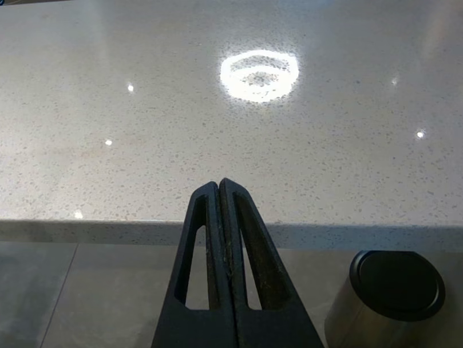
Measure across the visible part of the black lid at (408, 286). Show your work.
Physical span ≈ 19.9 cm
Opposite edges: (352, 286), (444, 286)
Apparent span = 444 - 352 = 92 px
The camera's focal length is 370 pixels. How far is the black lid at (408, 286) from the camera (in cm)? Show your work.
Depth = focal length · physical span / apparent span = 370 · 19.9 / 92 = 80.0 cm
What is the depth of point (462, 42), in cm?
49.0
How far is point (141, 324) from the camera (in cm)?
113.4
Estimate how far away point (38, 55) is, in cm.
59.8
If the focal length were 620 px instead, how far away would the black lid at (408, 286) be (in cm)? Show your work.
Depth = focal length · physical span / apparent span = 620 · 19.9 / 92 = 134.1 cm
